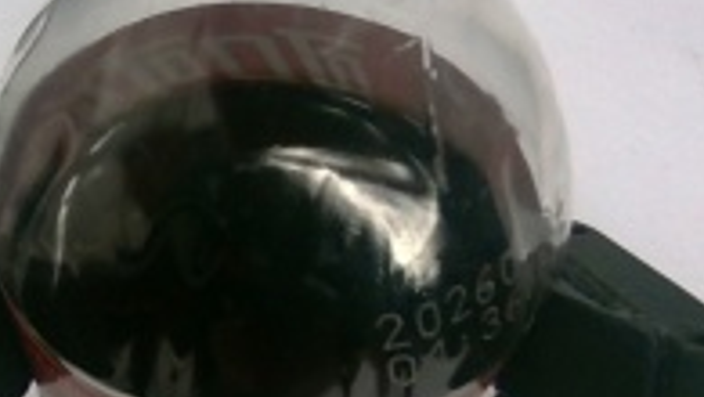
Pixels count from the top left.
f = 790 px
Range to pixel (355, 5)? 64 mm
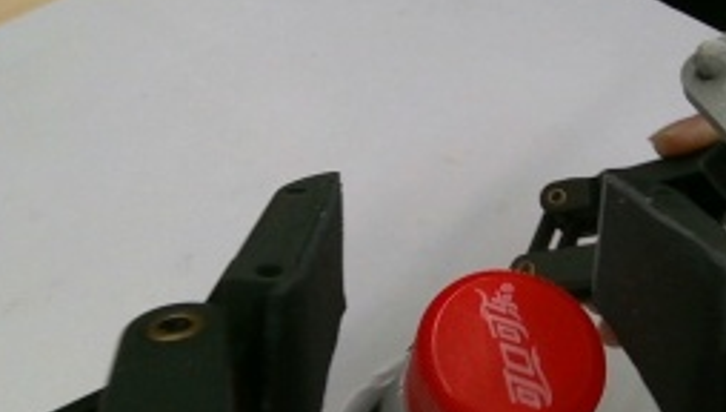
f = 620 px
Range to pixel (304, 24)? 419 mm
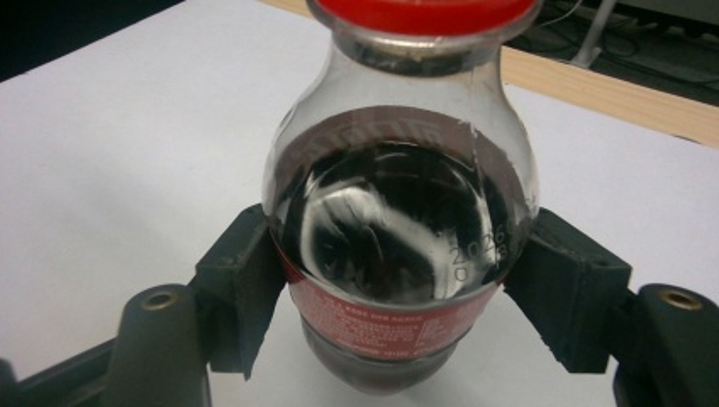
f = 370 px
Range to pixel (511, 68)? 343 mm
